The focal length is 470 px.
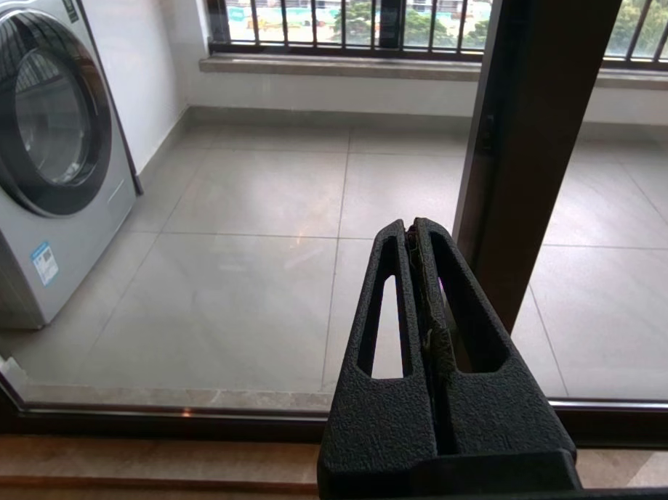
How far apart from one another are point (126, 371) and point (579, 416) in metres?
1.078

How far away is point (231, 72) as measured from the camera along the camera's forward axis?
2.115m

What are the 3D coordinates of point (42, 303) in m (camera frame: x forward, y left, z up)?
(1.255, 0.742, -0.137)

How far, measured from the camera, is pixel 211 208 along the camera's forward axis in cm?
172.7

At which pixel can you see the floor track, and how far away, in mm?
(123,416), 1077 mm

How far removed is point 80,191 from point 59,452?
2.186 ft

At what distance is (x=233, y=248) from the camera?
1.565 metres

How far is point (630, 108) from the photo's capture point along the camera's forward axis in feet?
6.647

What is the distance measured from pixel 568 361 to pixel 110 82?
5.356 feet

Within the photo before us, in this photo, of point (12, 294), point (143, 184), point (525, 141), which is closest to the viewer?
point (525, 141)

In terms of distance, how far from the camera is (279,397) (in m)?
1.135

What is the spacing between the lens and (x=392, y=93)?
6.935ft

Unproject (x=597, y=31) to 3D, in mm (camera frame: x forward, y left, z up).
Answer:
(457, -267, 223)

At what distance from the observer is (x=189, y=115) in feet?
7.299

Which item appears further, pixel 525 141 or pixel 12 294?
pixel 12 294

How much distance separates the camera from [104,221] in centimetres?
149.6

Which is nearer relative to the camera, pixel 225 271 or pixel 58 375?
pixel 58 375

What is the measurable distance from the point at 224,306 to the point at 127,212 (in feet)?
1.871
